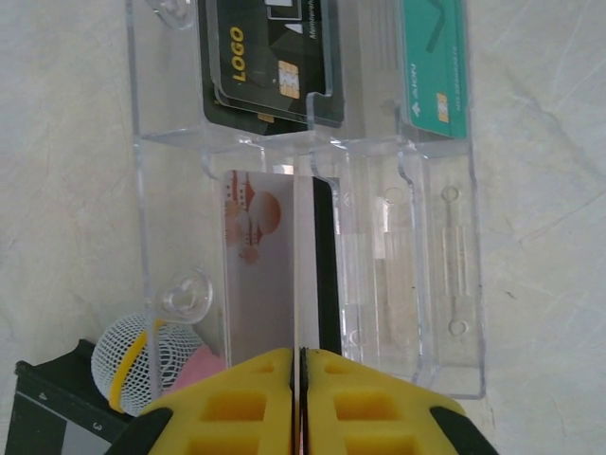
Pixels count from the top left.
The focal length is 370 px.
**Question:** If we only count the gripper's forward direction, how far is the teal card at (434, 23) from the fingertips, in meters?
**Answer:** 0.092

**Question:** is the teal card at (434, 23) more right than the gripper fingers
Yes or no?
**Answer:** yes

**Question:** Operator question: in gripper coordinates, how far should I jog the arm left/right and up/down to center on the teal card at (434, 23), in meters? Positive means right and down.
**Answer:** [0.051, -0.081]

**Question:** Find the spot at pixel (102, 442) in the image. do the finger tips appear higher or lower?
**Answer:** higher

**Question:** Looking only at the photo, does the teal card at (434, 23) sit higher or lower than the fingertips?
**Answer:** higher

